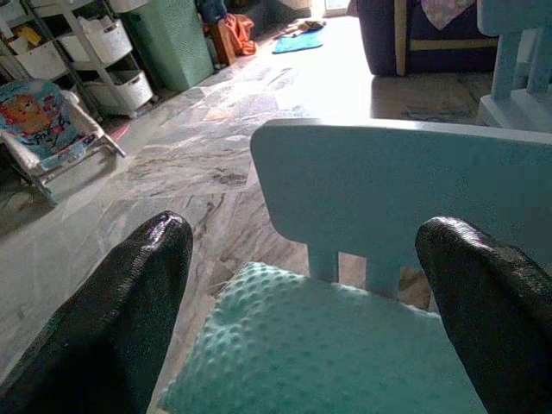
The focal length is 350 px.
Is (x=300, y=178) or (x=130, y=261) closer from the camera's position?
(x=130, y=261)

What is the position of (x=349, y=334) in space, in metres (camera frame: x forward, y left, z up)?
(0.427, -0.090, -0.158)

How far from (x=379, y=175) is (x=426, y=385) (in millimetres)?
230

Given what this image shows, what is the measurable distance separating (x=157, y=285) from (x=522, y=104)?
117.1 cm

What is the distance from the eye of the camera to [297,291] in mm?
501

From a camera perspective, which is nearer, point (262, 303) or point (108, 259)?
point (108, 259)

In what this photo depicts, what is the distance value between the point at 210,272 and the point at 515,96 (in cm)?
107.2

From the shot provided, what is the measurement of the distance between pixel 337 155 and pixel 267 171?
0.362ft

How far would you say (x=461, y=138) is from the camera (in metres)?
0.348

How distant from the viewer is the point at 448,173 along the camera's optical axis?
1.219 feet

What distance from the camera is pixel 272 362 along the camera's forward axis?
0.419 metres

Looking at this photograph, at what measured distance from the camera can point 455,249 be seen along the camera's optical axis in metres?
0.083

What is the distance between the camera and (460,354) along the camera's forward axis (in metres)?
0.086

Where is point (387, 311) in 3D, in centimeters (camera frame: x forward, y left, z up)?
(44.7, -14.3, -13.7)

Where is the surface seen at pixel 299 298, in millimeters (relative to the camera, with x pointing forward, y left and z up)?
(488, -33, -131)

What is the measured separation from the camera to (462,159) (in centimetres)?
35.7

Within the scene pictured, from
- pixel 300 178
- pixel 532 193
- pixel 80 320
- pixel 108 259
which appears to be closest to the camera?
pixel 80 320

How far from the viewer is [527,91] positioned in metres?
0.997

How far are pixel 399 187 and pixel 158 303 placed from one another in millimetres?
376

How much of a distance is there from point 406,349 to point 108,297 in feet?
1.347

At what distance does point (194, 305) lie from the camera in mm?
1099

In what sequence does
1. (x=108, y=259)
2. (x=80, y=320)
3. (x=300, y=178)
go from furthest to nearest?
(x=300, y=178)
(x=108, y=259)
(x=80, y=320)

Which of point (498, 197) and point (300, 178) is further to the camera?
point (300, 178)
